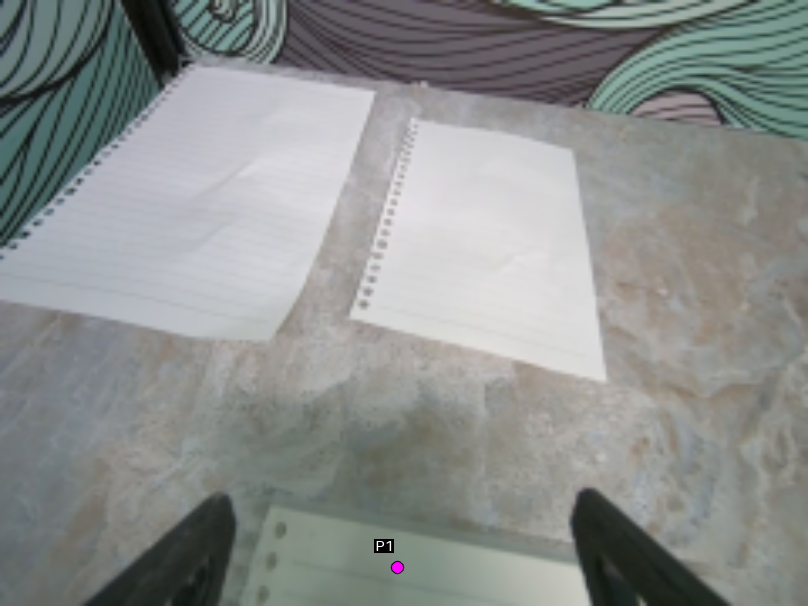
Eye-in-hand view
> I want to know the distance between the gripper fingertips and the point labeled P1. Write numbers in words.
six centimetres
